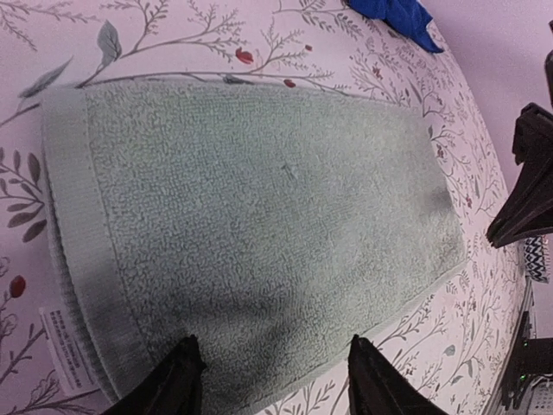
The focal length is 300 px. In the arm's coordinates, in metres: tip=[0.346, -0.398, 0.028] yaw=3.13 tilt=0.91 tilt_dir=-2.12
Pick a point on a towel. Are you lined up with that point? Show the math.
Towel: pixel (265, 220)
Where the gripper would land if lowered vertically: (249, 344)
Gap right in the image ≈ 0.007 m
Gap up in the image ≈ 0.052 m
Image right, in the arm's axes = (cos(yaw), sin(yaw)) = (cos(3.13), sin(3.13)) = (-1.000, 0.012)
Image up, in the arm's axes = (-sin(yaw), cos(yaw)) = (-0.012, -1.000)
Move = gap right × image right + gap up × image up = 0.007 × (-1.000, 0.012) + 0.052 × (-0.012, -1.000) = (-0.008, -0.052) m
New position = tip + move = (0.346, -0.398) + (-0.008, -0.052) = (0.338, -0.450) m
Length of the move = √((-0.008)² + (-0.052)²) = 0.053 m
Lined up (within 0.02 m)? 0.053 ≥ 0.02, so no
